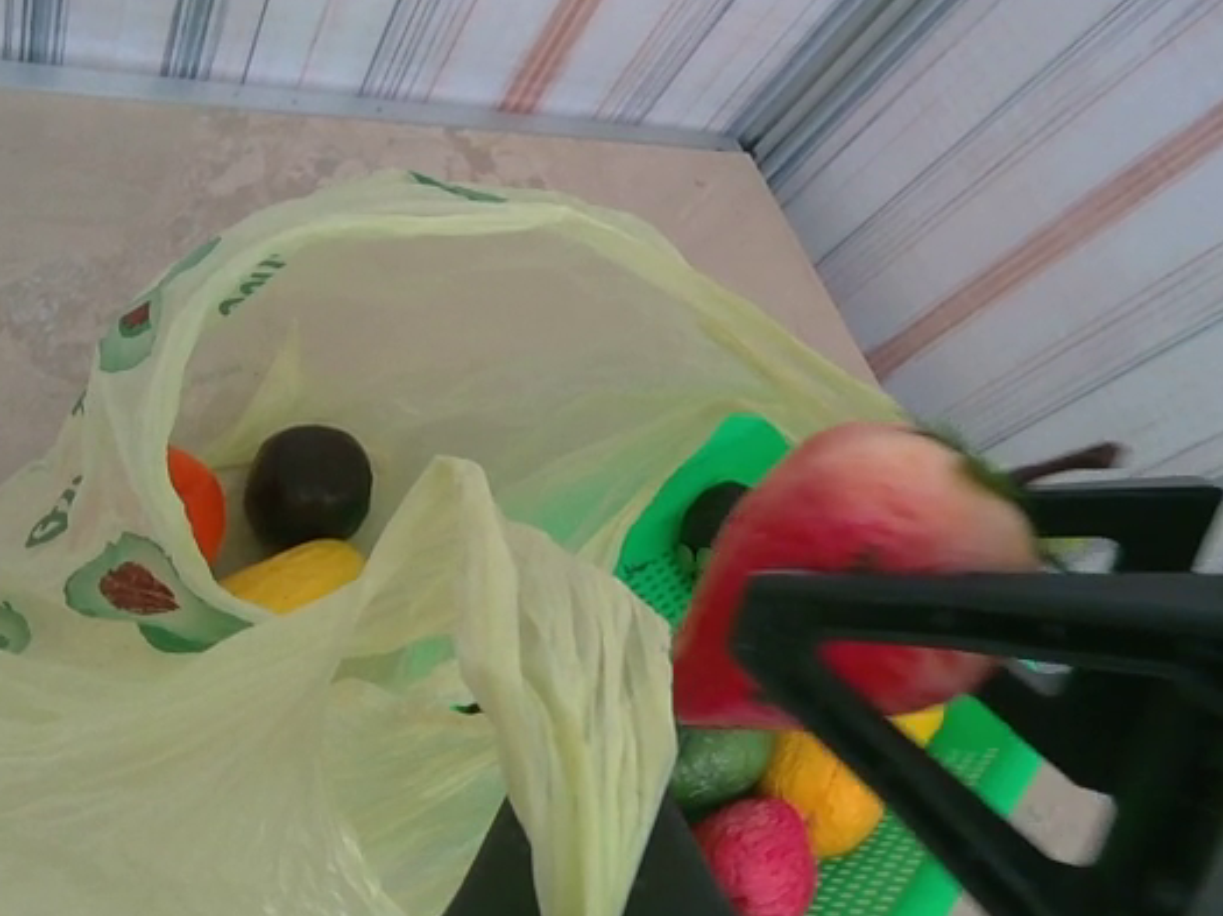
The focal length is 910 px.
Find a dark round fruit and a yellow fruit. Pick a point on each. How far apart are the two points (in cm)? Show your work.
Dark round fruit: pixel (308, 490), depth ≈ 41.1 cm
Yellow fruit: pixel (809, 777), depth ≈ 47.5 cm
Offset in the image plane ≈ 28.8 cm
Depth offset = 47.5 − 41.1 = 6.4 cm
Distance = √(offset in the image plane² + depth offset²) = √(28.8² + 6.4²) = 29.5 cm
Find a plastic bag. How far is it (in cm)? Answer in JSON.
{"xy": [85, 816], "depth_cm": 31.6}
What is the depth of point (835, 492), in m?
0.160
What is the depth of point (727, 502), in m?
0.554
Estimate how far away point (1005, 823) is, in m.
0.128
